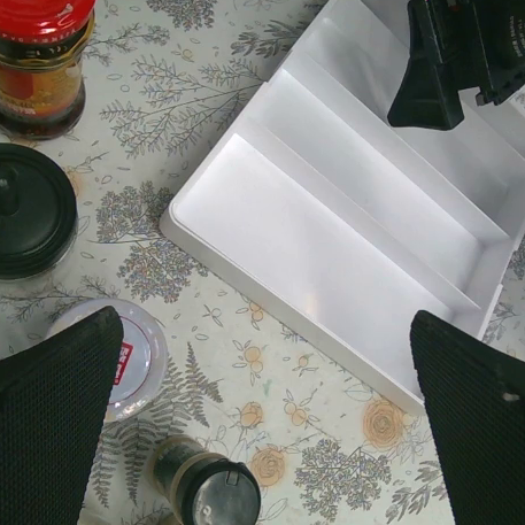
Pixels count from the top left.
Question: Project the fingertip-to-white rectangular plastic tray at [355, 217] vector onto the approach axis: how long is it? Tell me briefly.
Answer: Close to 21.4 cm.

Question: Project the fingertip-to-white-lidded jar at [141, 367] vector onto the approach axis: how long is it? Tell me briefly.
Answer: Close to 3.4 cm.

Question: Project the fingertip-to-red-lidded jar at [23, 13] vector onto the approach axis: how long is it? Tell me briefly.
Answer: Close to 14.2 cm.

Question: You're trying to reach the white rectangular plastic tray at [355, 217]. Move left or right? Tell me briefly.
Answer: The white rectangular plastic tray at [355, 217]? right.

Question: Operator check: the red-lidded jar at [23, 13] left or right of TCP? Tell me briefly.
Answer: Left, as far as I can tell.

